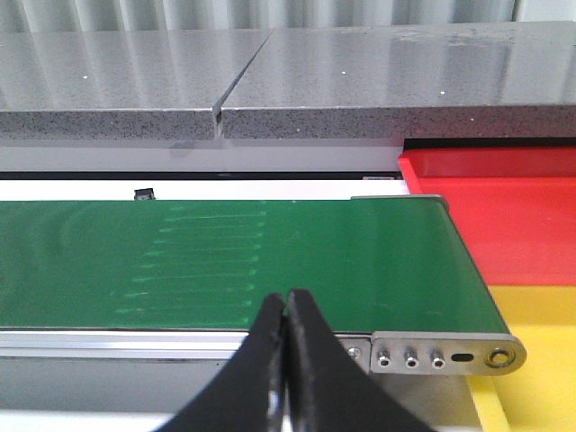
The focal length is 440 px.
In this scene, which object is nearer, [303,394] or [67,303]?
[303,394]

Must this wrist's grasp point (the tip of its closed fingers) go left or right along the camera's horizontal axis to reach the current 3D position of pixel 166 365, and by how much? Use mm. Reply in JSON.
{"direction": "left", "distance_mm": 72}

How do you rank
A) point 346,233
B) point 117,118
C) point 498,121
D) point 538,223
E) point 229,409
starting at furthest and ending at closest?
point 117,118, point 498,121, point 538,223, point 346,233, point 229,409

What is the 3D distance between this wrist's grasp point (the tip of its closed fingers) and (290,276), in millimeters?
170

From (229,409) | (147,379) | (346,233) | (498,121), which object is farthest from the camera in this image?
(498,121)

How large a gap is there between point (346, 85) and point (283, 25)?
0.560 meters

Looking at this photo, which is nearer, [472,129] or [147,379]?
[147,379]

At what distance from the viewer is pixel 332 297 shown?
26.8cm

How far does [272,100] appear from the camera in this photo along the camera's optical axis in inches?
20.97

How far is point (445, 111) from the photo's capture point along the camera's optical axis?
492 millimetres

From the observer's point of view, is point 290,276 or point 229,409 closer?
point 229,409

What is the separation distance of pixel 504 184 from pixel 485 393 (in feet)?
1.101

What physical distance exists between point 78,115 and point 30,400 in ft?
1.130

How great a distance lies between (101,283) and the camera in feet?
0.947

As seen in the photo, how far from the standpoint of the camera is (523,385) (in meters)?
0.287

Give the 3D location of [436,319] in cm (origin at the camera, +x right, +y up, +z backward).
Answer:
(8.5, -6.4, -24.8)

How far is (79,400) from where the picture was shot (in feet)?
0.927

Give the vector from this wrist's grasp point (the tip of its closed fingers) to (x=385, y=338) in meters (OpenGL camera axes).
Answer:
(0.051, -0.039, -0.122)

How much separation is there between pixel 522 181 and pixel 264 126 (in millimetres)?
311

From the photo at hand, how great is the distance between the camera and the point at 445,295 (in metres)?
0.265

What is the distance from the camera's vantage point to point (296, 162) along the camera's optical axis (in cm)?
55.8

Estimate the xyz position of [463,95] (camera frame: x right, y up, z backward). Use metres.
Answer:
(0.207, 0.127, -0.518)

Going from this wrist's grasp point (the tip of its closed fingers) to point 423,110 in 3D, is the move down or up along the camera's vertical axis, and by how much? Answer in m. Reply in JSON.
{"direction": "up", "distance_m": 0.138}

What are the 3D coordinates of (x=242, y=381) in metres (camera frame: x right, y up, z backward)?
(-0.007, -0.029, -0.074)

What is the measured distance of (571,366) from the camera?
29.8cm

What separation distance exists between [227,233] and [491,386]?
0.196m

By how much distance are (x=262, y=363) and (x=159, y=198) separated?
0.478 metres
